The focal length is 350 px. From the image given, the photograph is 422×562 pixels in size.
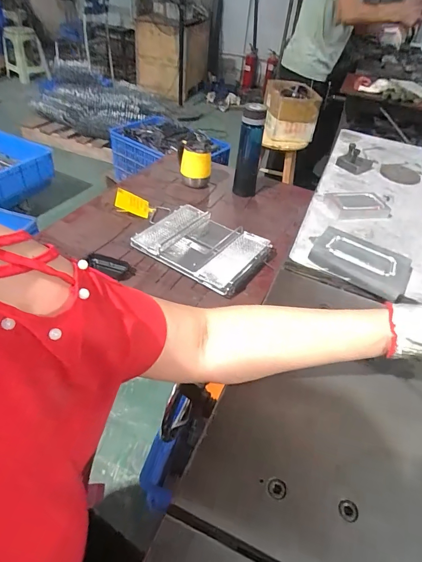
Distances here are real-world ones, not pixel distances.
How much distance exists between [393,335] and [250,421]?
0.16 metres

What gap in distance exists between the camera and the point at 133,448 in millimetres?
1134

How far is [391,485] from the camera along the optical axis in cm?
33.4

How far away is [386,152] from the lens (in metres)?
0.95

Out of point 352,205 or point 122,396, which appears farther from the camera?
point 122,396

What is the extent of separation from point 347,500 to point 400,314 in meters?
0.18

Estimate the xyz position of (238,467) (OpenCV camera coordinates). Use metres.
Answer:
(0.025, 0.175, 0.332)

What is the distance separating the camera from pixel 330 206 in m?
0.69

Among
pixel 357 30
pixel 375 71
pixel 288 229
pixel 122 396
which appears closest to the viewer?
pixel 288 229

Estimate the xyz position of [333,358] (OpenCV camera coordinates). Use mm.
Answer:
(128, 80, 366)

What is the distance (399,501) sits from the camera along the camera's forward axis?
32.4 centimetres

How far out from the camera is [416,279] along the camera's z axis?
57.7cm

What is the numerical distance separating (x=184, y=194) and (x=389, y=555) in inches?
44.81

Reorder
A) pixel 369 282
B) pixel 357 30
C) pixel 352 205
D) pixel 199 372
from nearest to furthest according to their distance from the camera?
pixel 199 372 → pixel 369 282 → pixel 352 205 → pixel 357 30

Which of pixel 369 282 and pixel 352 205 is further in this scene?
pixel 352 205

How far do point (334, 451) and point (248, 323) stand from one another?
154 mm

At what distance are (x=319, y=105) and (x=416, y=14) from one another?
77.3cm

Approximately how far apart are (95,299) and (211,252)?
66.4 centimetres

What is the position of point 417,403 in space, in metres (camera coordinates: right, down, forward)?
(0.232, 0.138, 0.395)

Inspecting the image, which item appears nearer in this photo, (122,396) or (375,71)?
(122,396)

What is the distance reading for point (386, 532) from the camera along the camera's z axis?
0.30m

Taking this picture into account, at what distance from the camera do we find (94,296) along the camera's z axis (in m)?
0.29

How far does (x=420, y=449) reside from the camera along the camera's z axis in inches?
14.18
